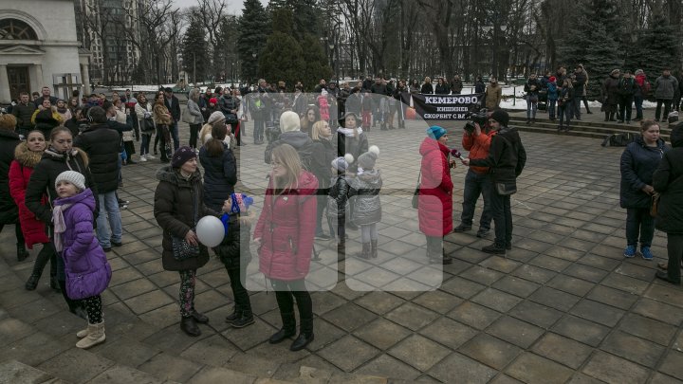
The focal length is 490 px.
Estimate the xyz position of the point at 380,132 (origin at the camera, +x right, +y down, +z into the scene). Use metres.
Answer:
(1.45, -2.21, 18.09)

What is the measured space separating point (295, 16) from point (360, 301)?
49807mm

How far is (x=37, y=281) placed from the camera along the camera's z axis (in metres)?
5.30

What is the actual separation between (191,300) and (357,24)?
43213 mm

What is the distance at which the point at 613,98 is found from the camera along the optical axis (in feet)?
53.4

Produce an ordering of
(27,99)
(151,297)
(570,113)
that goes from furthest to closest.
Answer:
(570,113) > (27,99) > (151,297)

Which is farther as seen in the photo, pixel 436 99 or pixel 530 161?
pixel 436 99

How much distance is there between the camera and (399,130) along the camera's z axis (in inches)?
729

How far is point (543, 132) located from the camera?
17422 millimetres

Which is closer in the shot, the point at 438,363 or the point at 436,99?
the point at 438,363

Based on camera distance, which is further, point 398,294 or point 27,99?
point 27,99

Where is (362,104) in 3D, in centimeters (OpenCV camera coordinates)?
(79, -324, 1819)

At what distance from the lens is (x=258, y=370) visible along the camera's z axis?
3.74 metres

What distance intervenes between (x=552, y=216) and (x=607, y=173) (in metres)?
4.02

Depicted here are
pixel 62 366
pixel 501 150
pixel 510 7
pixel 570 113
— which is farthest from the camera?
pixel 510 7

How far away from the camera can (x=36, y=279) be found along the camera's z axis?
529cm

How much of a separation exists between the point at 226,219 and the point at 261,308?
1178 millimetres

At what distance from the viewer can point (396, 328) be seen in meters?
4.50

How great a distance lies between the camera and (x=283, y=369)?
3.76m

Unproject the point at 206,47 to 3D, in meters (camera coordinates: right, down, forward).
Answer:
(-19.50, -20.80, 70.69)

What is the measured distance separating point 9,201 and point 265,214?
13.0ft

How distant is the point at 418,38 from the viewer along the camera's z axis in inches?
2489

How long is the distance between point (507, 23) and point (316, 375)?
52823 millimetres
